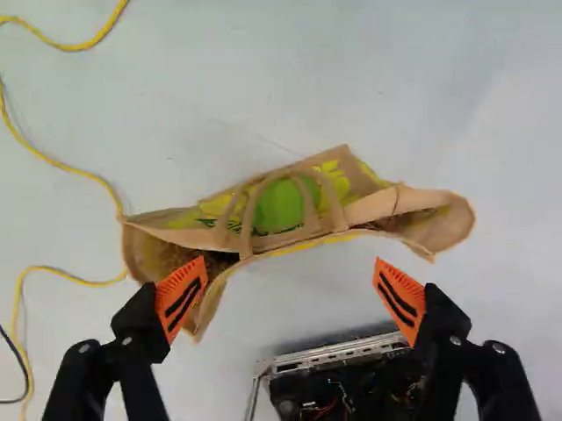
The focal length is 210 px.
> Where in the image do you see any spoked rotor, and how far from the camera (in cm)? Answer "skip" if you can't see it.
skip
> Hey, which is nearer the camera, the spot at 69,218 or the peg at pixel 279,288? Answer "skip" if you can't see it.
skip
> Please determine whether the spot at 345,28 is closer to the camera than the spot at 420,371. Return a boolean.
true
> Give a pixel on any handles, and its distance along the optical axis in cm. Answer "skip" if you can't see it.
248,230, 32 centimeters
